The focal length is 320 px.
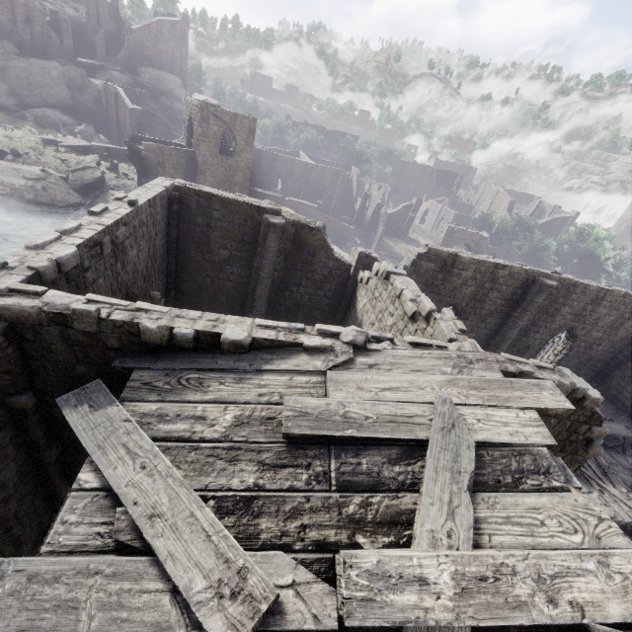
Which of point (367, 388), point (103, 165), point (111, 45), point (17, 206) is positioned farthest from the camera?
point (111, 45)

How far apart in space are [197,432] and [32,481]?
17.2 ft

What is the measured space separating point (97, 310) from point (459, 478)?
20.7 feet

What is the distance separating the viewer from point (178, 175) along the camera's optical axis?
111 ft

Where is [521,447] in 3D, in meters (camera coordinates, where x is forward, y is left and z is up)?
(5.05, -3.29, -2.11)

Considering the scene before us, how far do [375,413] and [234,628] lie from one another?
122 inches

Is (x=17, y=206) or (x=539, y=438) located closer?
(x=539, y=438)

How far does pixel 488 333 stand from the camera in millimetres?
19156

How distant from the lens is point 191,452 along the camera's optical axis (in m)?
4.65

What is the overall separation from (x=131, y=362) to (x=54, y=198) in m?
32.1

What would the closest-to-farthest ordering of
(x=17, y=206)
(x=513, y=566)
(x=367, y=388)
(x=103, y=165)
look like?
(x=513, y=566)
(x=367, y=388)
(x=17, y=206)
(x=103, y=165)

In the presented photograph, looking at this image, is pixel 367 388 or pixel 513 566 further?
pixel 367 388

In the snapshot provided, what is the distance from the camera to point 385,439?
493cm

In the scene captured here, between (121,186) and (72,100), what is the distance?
97.5ft

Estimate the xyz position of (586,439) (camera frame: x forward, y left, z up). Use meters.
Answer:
(8.88, -7.59, -3.48)

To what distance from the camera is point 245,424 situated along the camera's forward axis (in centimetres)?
505

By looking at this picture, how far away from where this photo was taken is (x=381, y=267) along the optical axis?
12.7 m

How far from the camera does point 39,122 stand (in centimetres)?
4328

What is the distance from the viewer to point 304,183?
163 feet

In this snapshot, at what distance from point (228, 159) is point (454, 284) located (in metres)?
28.9

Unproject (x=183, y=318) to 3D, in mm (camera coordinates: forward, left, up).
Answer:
(5988, 2517, -47)

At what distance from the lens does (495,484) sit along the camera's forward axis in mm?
4586

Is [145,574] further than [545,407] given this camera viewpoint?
No
